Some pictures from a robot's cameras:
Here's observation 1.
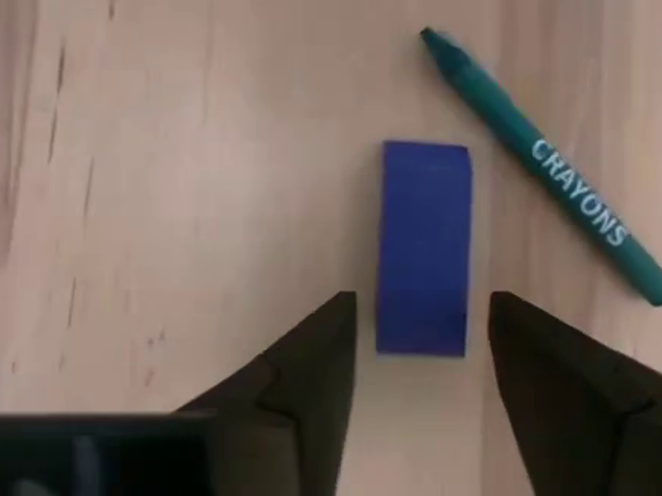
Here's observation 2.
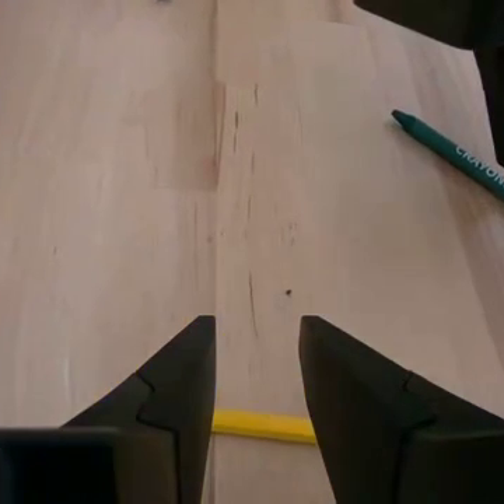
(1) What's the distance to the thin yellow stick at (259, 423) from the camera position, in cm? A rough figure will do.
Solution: 15 centimeters
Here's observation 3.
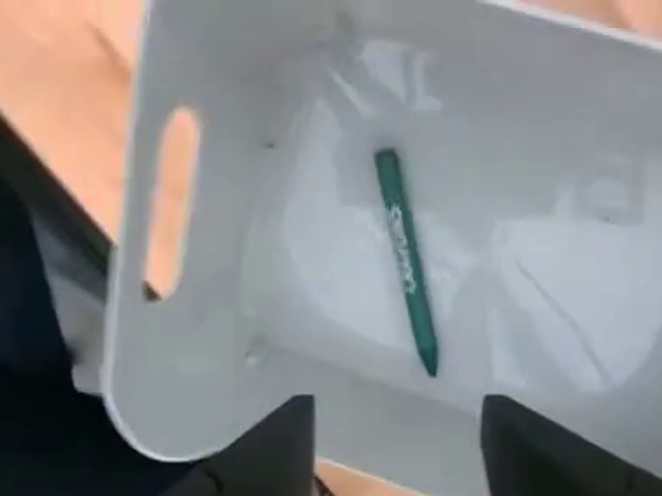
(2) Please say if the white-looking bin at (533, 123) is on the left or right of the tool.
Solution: Right
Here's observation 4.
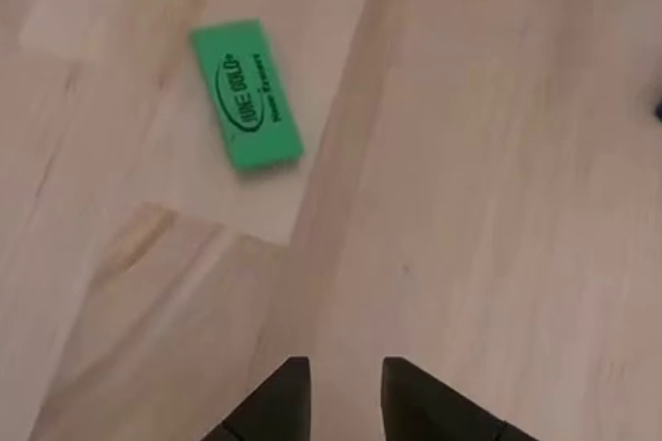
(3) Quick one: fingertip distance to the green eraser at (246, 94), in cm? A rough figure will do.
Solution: 9 centimeters
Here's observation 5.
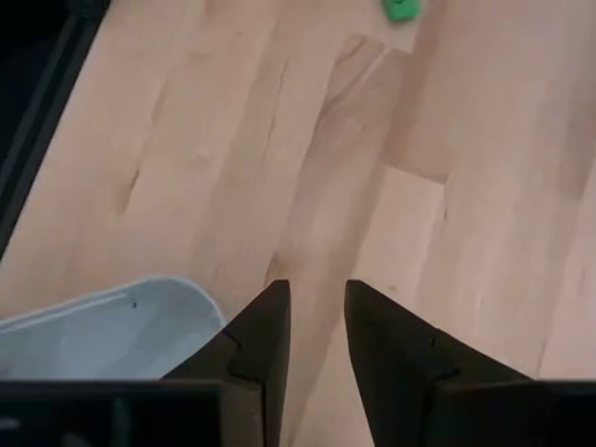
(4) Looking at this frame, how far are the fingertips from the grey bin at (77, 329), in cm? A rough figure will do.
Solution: 18 centimeters
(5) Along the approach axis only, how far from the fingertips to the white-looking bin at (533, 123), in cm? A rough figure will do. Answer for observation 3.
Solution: 10 centimeters
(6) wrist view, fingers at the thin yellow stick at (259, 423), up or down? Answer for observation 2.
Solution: Down
